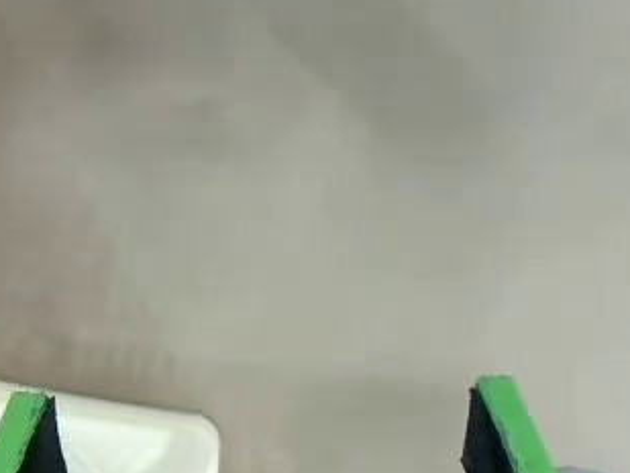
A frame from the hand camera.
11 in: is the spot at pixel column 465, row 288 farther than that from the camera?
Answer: Yes.
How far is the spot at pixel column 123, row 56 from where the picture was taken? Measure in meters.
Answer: Approximately 0.348 m.
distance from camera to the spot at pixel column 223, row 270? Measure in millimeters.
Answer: Approximately 376 mm.
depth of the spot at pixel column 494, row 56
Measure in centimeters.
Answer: Approximately 33.9 cm.
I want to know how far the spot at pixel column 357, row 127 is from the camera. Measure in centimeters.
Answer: Approximately 35.2 cm.
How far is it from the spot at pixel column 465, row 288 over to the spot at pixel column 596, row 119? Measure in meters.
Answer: Approximately 0.108 m.
